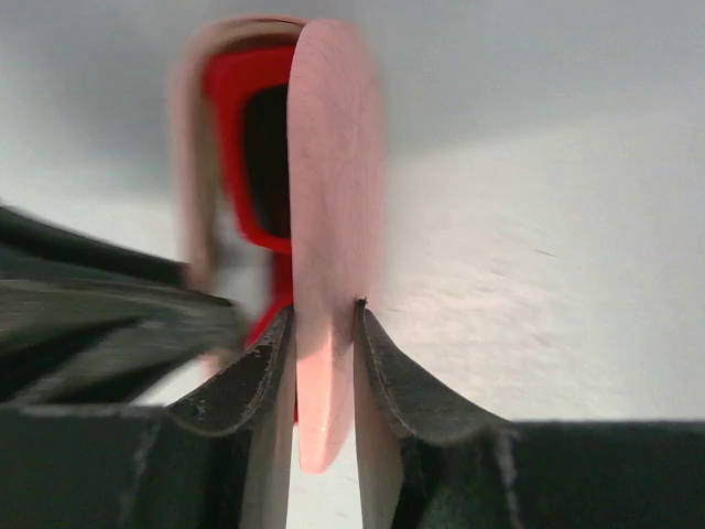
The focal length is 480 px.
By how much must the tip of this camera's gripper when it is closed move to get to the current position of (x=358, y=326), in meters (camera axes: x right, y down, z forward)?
(0.010, 0.000, -0.023)

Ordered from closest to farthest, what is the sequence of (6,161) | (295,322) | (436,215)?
(295,322), (436,215), (6,161)

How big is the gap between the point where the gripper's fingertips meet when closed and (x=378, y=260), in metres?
0.059

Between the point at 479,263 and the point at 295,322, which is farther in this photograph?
the point at 479,263

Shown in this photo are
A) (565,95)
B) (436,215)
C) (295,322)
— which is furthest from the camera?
(436,215)

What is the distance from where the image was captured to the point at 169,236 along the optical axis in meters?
0.219

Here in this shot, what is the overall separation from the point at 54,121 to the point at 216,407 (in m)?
0.191

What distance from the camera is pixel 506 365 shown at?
0.699 feet

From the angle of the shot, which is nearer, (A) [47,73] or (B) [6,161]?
(A) [47,73]

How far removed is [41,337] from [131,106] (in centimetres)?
10.9

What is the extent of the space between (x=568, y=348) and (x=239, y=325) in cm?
13.6

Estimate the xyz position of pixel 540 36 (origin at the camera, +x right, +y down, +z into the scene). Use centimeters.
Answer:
(6.0, -7.2, 15.3)

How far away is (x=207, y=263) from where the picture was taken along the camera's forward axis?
167 millimetres

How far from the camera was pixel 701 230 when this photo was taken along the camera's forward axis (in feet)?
0.557

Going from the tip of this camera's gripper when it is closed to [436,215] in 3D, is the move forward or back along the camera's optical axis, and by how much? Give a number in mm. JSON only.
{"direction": "forward", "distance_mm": 38}

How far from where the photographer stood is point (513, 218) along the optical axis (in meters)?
0.182

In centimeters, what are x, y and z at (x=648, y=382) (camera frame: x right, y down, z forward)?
(12.3, 4.9, 20.2)

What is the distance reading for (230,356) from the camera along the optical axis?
6.43 inches

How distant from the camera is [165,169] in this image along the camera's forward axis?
203 mm

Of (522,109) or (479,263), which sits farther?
(479,263)

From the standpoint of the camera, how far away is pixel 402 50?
0.163 meters

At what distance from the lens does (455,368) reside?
0.220m

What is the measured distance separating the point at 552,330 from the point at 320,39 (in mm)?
145

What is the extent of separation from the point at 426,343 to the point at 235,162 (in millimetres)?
117

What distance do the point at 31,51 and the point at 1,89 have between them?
27 millimetres

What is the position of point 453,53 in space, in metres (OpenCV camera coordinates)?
(0.034, -0.071, 0.160)

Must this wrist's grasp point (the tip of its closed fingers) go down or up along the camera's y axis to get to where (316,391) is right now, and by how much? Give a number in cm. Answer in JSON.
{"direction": "down", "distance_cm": 2.4}
